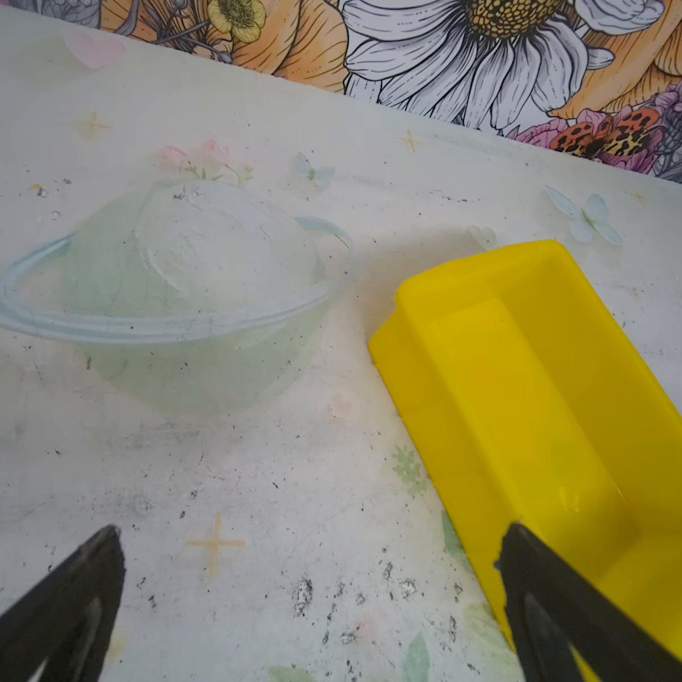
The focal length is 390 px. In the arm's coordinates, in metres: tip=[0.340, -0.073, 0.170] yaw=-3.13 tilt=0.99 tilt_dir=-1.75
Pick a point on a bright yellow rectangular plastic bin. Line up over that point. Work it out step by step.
Bright yellow rectangular plastic bin: pixel (555, 440)
Spot straight below the gripper: (238, 557)
Error right in the picture ≈ 0.260 m
Error up in the picture ≈ 0.081 m
Picture right, in the arm's axes = (cos(yaw), sin(yaw)) = (cos(-3.13), sin(-3.13)) = (-1.000, -0.012)
Picture up, in the arm's axes = (-sin(yaw), cos(yaw)) = (0.012, -1.000)
Move = error right × picture right + error up × picture up = 0.260 × (-1.000, -0.012) + 0.081 × (0.012, -1.000) = (-0.259, -0.084) m
Goal = tip + move = (0.340, -0.073) + (-0.259, -0.084) = (0.081, -0.157) m
Length of the move = √((-0.259)² + (-0.084)²) = 0.272 m
Lined up before the move (within 0.02 m)? 0.272 ≥ 0.02, so no
